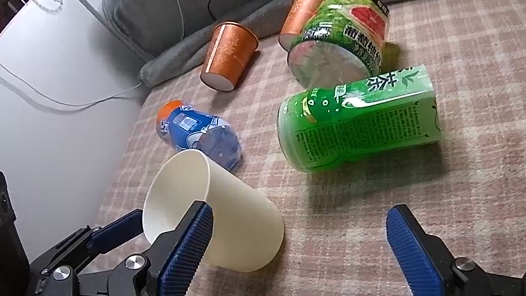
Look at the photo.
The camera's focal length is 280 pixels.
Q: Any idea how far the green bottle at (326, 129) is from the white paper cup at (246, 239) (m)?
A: Around 0.093 meters
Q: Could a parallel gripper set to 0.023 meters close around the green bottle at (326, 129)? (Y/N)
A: N
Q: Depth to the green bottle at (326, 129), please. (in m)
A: Around 0.188 meters
